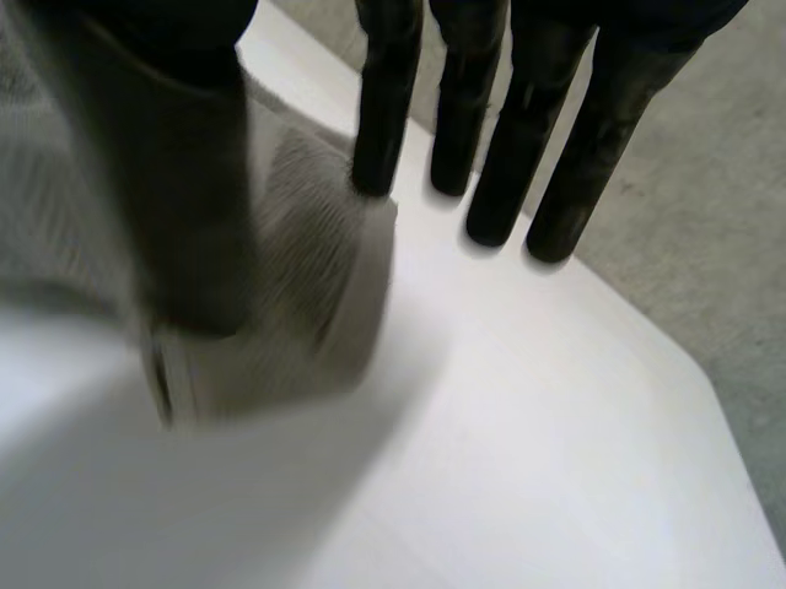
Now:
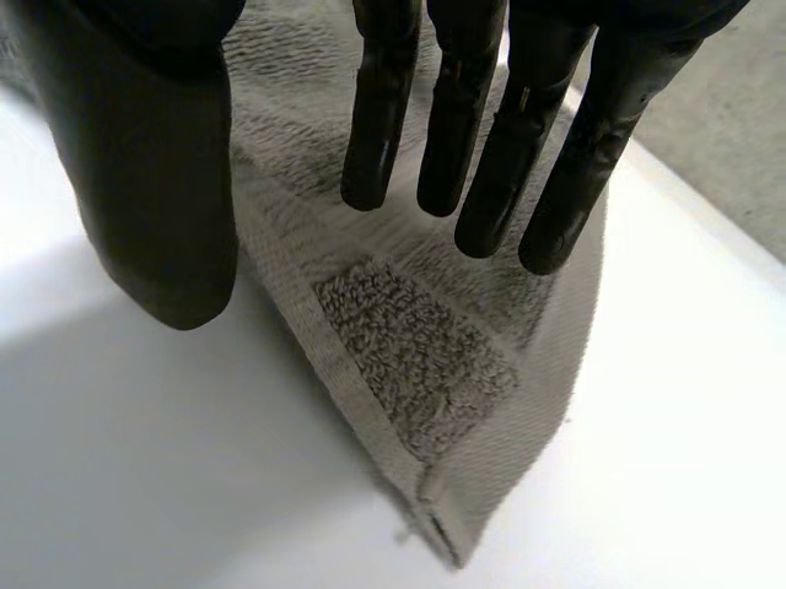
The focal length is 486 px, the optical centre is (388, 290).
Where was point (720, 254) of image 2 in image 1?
[532, 279]
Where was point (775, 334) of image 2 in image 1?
[565, 353]
